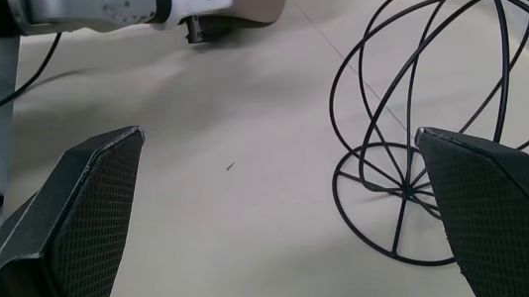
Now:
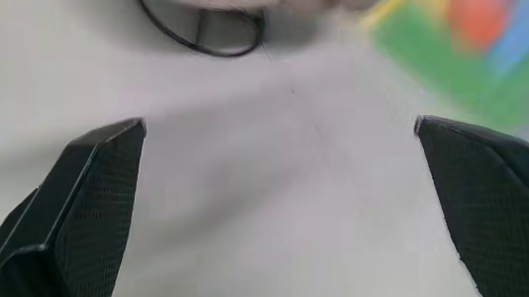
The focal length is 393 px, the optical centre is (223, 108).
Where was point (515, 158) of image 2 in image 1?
on the gripper
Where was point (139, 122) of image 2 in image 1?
on the gripper
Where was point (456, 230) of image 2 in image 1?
on the gripper
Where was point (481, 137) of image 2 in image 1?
on the gripper
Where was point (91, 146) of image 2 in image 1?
on the gripper
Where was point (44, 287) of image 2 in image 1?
on the gripper
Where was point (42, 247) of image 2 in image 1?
on the gripper
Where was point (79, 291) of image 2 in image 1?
on the gripper
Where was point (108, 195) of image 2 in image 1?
on the gripper
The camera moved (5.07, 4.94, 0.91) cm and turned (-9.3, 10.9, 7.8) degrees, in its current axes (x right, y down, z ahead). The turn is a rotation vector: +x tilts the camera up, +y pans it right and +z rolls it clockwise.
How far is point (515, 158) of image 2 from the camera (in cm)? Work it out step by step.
Same point in image 1: it moves with the camera, so can't triangulate
Depth ≈ 7.0 cm
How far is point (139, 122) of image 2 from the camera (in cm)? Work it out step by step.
Same point in image 1: it moves with the camera, so can't triangulate
Depth ≈ 10.1 cm
